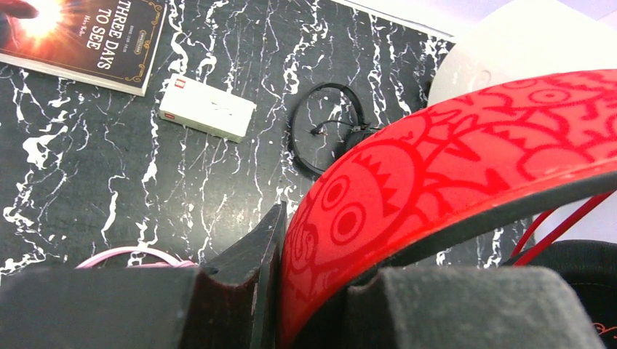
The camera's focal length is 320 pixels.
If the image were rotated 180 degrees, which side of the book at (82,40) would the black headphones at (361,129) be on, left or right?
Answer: Left
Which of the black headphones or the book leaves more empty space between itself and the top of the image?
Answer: The black headphones
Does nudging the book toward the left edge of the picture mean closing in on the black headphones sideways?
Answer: No
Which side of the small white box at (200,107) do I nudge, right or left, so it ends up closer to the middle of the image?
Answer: Left
